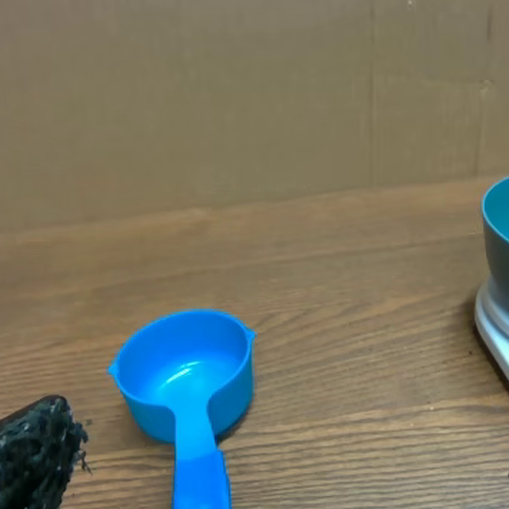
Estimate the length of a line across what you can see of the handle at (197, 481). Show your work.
Physical size: about 2.5 cm
Opposite edges: (175, 481), (228, 481)
Size in pixels = 228 - 175 = 53 px
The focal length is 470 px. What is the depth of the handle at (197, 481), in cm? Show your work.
Depth = focal length * physical size / size in pixels = 470 * 2.5 / 53 = 22.2 cm
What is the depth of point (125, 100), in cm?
53.6
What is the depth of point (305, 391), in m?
0.321
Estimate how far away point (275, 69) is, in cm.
53.9
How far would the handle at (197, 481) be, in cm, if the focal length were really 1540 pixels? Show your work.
Depth = focal length * physical size / size in pixels = 1540 * 2.5 / 53 = 72.6 cm
